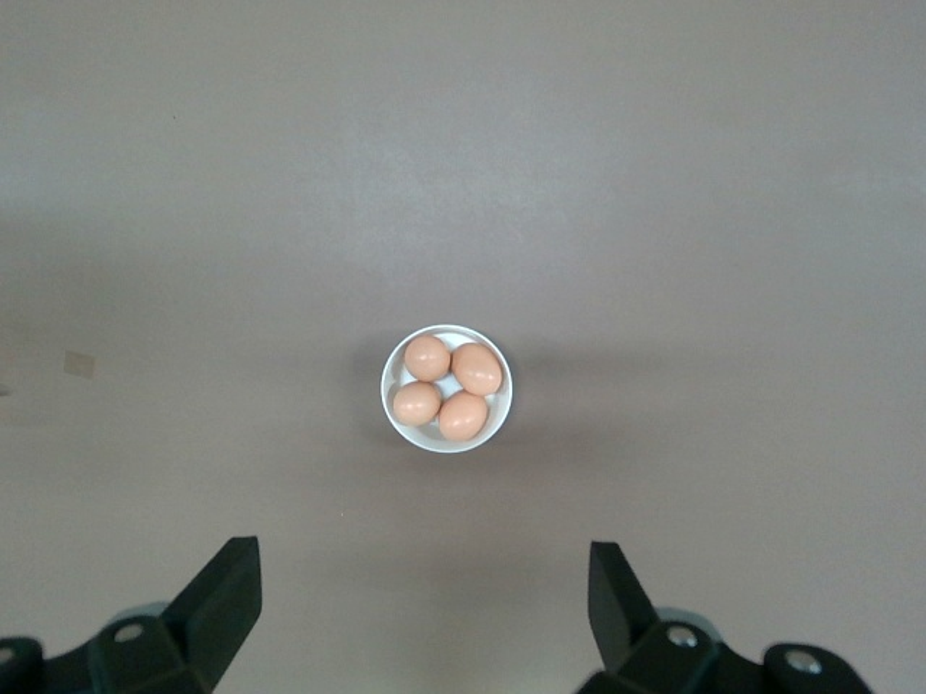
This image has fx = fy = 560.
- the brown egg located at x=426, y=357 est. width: 1.5 inches
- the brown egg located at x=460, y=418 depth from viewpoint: 20.0 inches
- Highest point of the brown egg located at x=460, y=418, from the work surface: 2.0 inches
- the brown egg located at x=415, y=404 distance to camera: 19.9 inches
